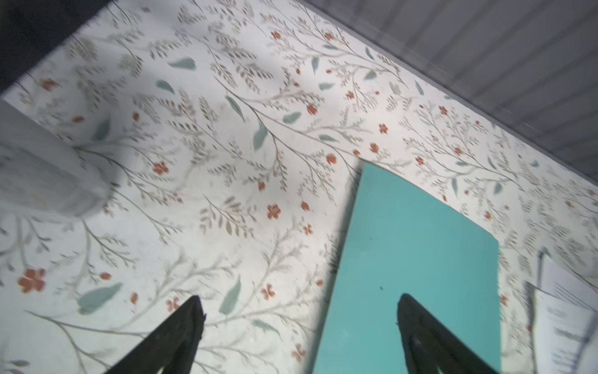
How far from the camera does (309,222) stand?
0.830 ft

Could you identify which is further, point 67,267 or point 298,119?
point 298,119

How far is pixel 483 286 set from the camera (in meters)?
0.29

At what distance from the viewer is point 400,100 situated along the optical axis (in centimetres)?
35.7

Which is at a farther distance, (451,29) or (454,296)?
(451,29)

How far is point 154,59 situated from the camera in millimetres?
258

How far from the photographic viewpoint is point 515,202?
36.1 centimetres

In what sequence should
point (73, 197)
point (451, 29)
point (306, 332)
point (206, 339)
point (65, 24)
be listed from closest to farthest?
1. point (73, 197)
2. point (206, 339)
3. point (306, 332)
4. point (65, 24)
5. point (451, 29)

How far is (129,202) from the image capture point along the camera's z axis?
208 millimetres

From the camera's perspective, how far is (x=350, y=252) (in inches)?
9.42

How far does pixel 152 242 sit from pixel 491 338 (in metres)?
0.42

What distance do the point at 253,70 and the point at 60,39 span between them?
21.8 cm

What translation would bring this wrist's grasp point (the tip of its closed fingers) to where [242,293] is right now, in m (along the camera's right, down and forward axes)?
(-0.057, 0.049, 0.118)

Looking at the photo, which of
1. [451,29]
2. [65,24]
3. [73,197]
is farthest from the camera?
[451,29]

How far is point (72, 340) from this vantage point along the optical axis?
0.17 metres

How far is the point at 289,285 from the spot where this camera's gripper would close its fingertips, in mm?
142

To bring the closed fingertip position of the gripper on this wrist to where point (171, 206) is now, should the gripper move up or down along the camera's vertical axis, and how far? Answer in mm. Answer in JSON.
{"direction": "up", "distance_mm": 32}

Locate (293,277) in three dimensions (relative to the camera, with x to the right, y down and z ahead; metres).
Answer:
(-0.006, 0.092, 0.230)

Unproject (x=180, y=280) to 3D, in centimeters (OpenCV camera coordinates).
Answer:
(-11.4, 8.3, 20.1)

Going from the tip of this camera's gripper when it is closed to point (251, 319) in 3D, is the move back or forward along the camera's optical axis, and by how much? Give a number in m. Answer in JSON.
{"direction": "forward", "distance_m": 0.113}

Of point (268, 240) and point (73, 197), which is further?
point (268, 240)

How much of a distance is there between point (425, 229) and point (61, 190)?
1.227ft

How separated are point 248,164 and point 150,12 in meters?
0.23

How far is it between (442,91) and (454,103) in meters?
0.03

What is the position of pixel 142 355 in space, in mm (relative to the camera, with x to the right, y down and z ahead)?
(-47, 47, 63)

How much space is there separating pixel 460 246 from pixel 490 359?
127 mm

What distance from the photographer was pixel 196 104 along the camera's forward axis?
25.6cm
